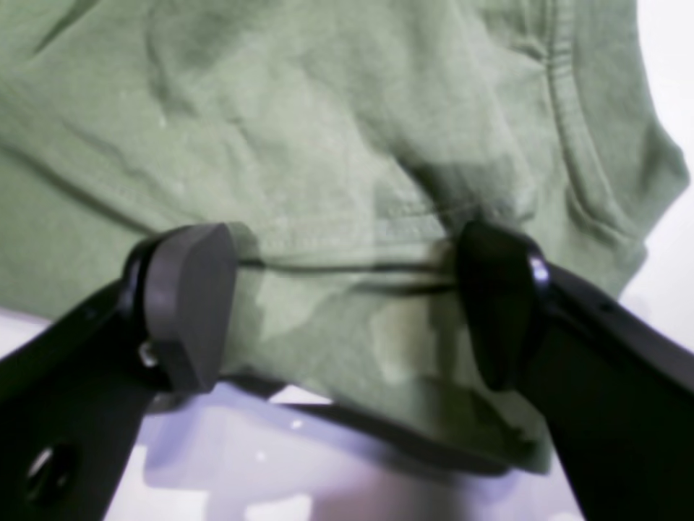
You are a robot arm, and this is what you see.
depth of the stitched hem at 348,231
About 10.3 centimeters
does the spot at 100,263 sit further than 20 centimeters away from the lens
Yes or no?
No
Need depth of the spot at 201,407 from the camera.
About 12.0 centimeters
For the log: distance between the stitched hem at 348,231 and the spot at 147,312?
About 5.1 centimeters
How much is the distance from the spot at 502,242 to the spot at 138,161?
About 9.7 centimeters
Where along the depth axis is the spot at 138,161, counting from the camera?
About 11.0 centimeters
Find the distance between the spot at 596,318 and the camera.
About 6.6 centimeters
